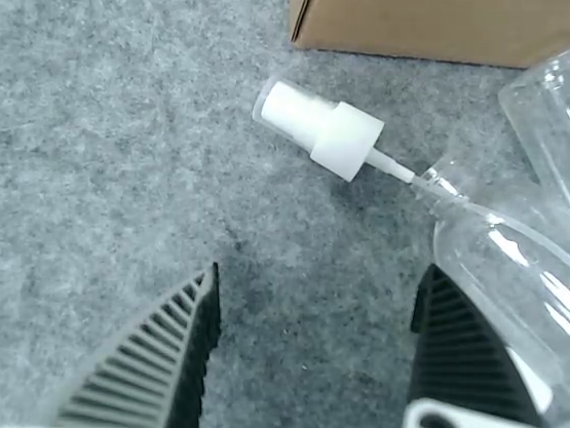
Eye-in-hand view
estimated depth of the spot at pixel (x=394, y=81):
16.2 centimetres.
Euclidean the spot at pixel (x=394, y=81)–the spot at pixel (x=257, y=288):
8.5 centimetres.
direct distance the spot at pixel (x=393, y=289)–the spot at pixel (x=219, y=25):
10.6 centimetres.
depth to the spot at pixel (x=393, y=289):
14.7 centimetres.
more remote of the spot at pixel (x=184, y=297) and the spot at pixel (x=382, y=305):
The spot at pixel (x=382, y=305).
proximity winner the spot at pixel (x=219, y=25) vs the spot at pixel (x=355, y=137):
The spot at pixel (x=355, y=137).
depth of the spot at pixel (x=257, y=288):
14.3 centimetres.
